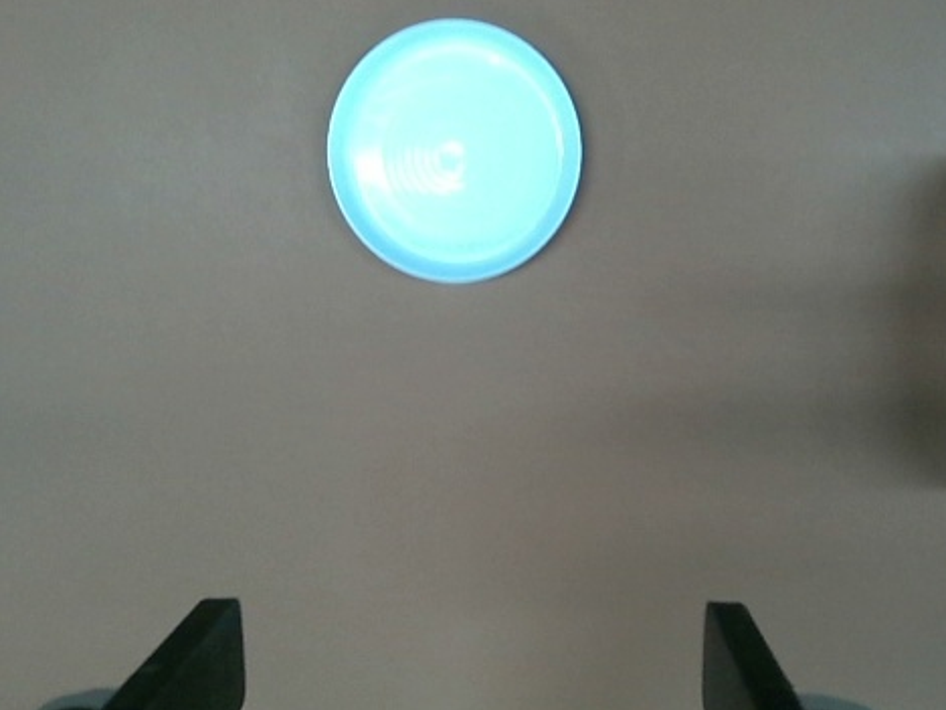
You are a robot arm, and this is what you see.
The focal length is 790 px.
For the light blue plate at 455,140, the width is 18.4 centimetres.
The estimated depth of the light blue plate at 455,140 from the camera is 57.5 centimetres.
